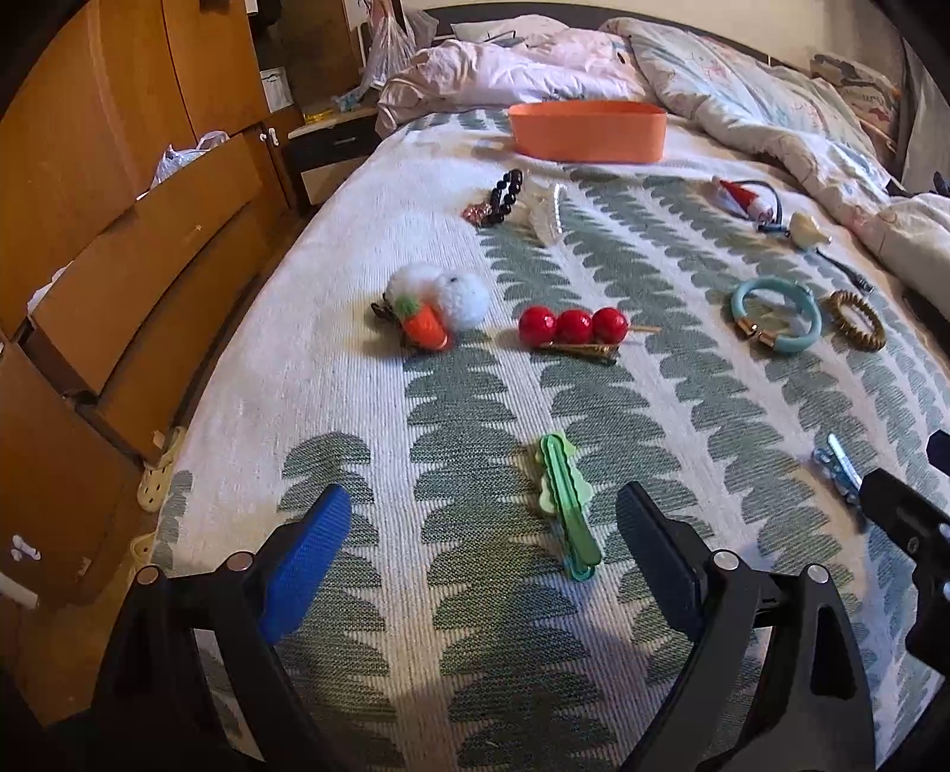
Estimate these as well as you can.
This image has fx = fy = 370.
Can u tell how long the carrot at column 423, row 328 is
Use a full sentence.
The real-world length of the carrot at column 423, row 328 comes to approximately 3 centimetres.
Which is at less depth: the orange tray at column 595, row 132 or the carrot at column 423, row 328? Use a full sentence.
Of the orange tray at column 595, row 132 and the carrot at column 423, row 328, nearest the camera position is the carrot.
